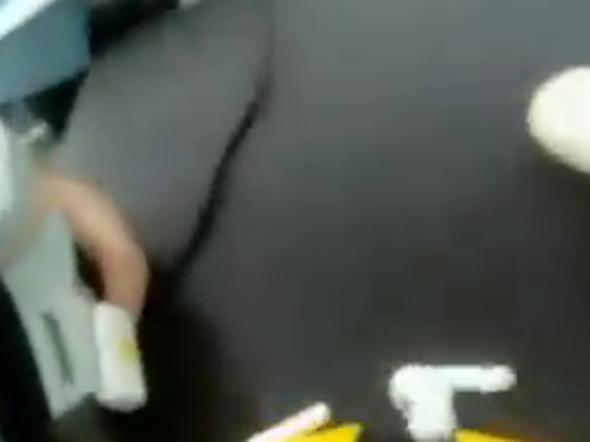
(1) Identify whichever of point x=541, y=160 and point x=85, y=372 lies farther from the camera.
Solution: Point x=541, y=160
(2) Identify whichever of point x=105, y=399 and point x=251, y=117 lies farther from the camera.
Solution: Point x=251, y=117
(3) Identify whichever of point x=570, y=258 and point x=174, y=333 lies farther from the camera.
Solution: Point x=174, y=333
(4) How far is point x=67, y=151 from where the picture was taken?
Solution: Roughly 34.9 cm
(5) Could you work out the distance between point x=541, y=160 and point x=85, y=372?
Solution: Roughly 17.2 cm
